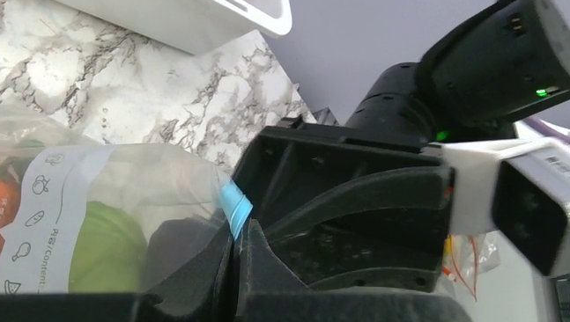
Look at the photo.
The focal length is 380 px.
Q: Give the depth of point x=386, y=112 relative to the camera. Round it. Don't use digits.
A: nine inches
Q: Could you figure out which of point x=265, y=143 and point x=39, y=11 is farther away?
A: point x=39, y=11
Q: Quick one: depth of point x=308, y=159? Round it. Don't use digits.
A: eight inches
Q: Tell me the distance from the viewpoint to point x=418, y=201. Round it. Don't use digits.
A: seven inches
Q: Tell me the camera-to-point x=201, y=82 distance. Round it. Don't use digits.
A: twenty-two inches
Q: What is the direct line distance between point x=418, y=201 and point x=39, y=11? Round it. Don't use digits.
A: sixteen inches
